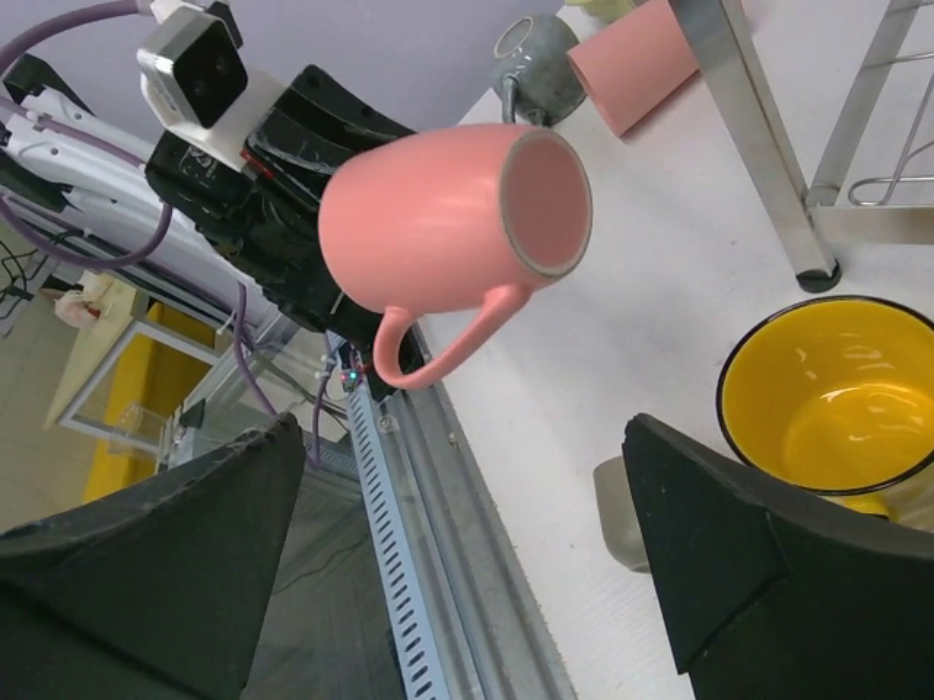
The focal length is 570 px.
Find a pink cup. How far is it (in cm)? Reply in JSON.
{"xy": [461, 218], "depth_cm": 20.9}
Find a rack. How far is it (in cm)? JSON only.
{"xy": [809, 218], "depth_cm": 29.1}
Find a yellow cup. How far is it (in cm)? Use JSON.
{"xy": [825, 390], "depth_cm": 29.6}
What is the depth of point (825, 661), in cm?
6.8
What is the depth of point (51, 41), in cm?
64.7
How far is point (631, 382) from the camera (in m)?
0.398
